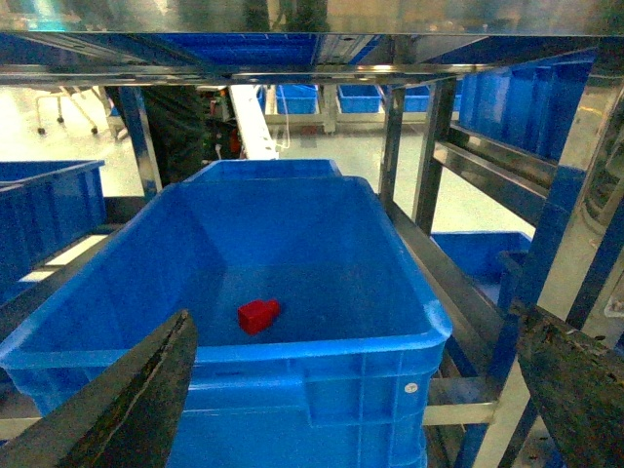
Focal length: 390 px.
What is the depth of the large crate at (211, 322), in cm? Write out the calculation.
Physical size ≈ 32.8 cm
Edges: (24, 322), (448, 322)
Size in pixels = 448 - 24 = 424 px
Distance from the camera = focal length · physical size / size in pixels = 390 · 32.8 / 424 = 30.2 cm
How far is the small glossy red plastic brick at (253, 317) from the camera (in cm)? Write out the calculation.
Physical size ≈ 6.5 cm
Edges: (239, 325), (279, 305)
Size in pixels = √((279 - 239)² + (325 - 305)²) = 45 px
Distance from the camera = focal length · physical size / size in pixels = 390 · 6.5 / 45 = 56.3 cm
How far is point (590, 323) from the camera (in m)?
0.44
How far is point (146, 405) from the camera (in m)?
0.07
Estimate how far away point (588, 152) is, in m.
0.31
